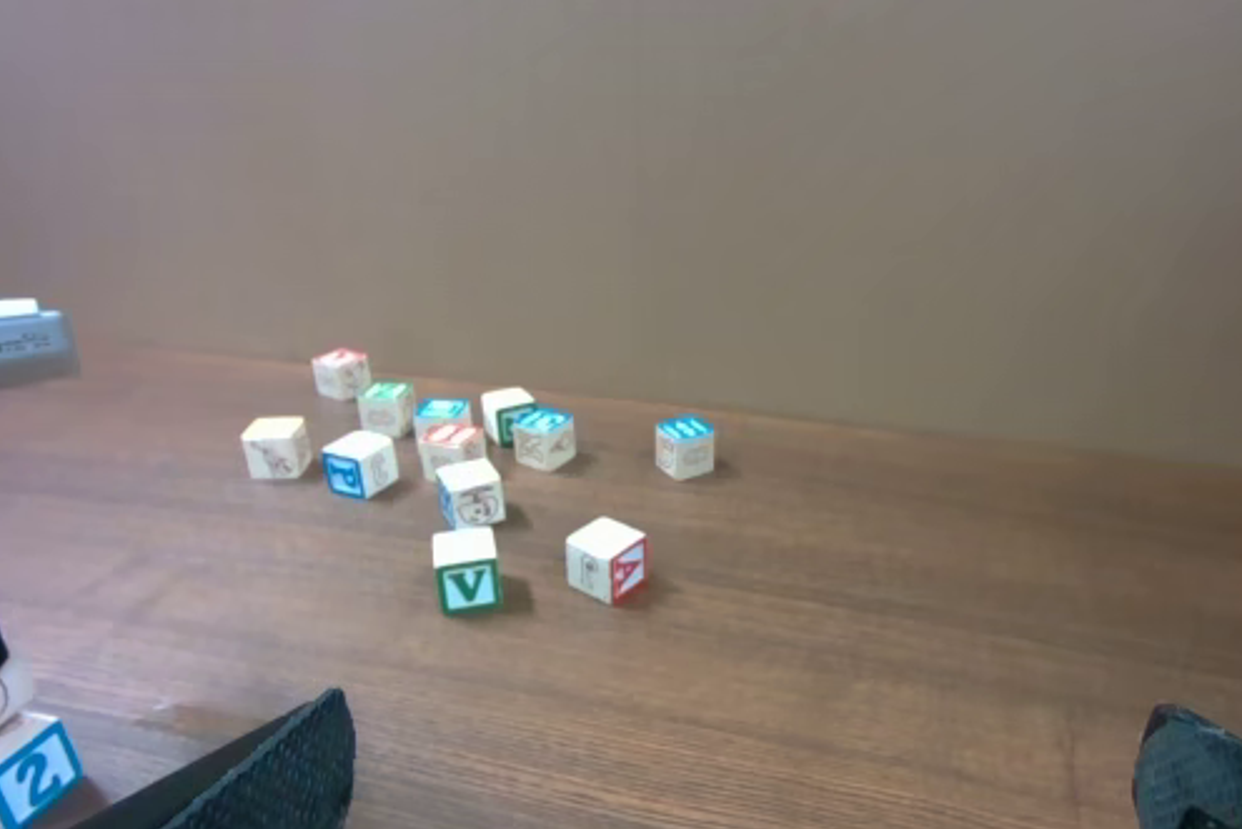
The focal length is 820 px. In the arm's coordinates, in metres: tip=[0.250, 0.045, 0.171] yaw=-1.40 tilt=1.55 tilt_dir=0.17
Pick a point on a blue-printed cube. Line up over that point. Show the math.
Blue-printed cube: pixel (684, 434)
Spot straight below the gripper: below the picture
Gap right in the picture ≈ -0.036 m
Gap up in the picture ≈ 0.405 m
Picture right, in the arm's axes = (cos(yaw), sin(yaw)) = (cos(-1.40), sin(-1.40)) = (0.170, -0.985)
Picture up, in the arm's axes = (-sin(yaw), cos(yaw)) = (0.985, 0.170)
Move = gap right * picture right + gap up * picture up = -0.036 * (0.170, -0.985) + 0.405 * (0.985, 0.170) = (0.393, 0.104) m
Target = tip + move = (0.250, 0.045) + (0.393, 0.104) = (0.643, 0.149) m
Length of the move = sqrt(0.393^2 + 0.104^2) = 0.407 m
Lined up to begin with (within 0.02 m)? 0.407 >= 0.02, so no
